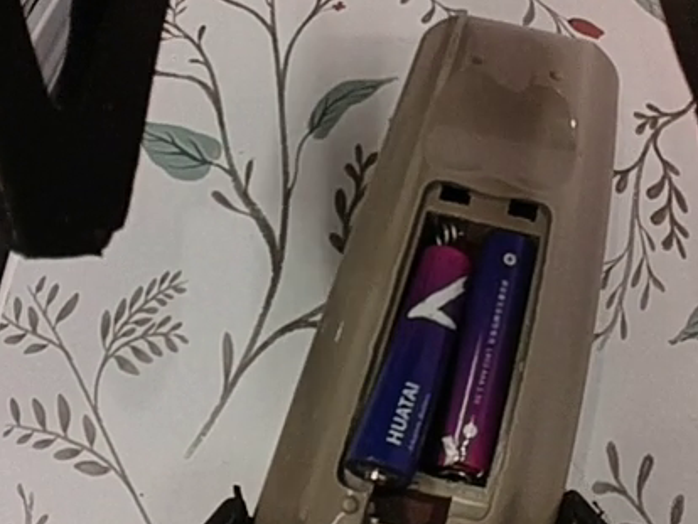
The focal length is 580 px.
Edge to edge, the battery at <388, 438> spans 1.0 centimeters.
